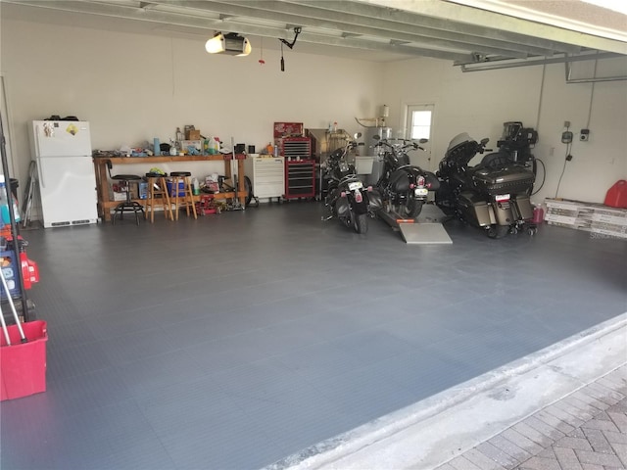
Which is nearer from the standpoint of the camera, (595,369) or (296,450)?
(296,450)

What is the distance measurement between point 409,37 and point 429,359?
409cm

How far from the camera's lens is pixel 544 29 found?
10.7ft

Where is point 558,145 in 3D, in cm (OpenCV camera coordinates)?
(402, -147, 739)

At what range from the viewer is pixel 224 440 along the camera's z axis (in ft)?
6.98

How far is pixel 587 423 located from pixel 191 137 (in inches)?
285

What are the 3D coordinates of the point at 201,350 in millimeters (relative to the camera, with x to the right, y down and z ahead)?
(-745, 765, 3000)

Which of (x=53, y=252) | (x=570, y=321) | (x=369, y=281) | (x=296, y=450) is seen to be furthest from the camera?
(x=53, y=252)

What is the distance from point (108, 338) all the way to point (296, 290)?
64.1 inches

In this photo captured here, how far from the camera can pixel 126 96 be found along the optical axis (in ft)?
24.6

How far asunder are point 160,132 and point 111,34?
1663 mm

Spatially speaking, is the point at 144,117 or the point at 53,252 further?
the point at 144,117

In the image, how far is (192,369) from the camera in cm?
275

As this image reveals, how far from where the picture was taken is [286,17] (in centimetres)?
451

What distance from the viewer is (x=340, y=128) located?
393 inches

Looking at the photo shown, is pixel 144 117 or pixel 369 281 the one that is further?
pixel 144 117

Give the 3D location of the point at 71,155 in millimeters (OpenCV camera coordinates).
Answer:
(-3490, -1149, 6500)

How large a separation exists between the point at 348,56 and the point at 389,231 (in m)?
4.75

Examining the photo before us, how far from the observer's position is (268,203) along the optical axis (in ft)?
29.9

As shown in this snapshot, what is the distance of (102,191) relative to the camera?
7.16m

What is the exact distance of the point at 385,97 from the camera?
1044cm

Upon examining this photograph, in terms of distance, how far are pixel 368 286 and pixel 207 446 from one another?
2.46m

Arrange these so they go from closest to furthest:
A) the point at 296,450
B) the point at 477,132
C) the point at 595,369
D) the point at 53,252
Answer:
the point at 296,450
the point at 595,369
the point at 53,252
the point at 477,132
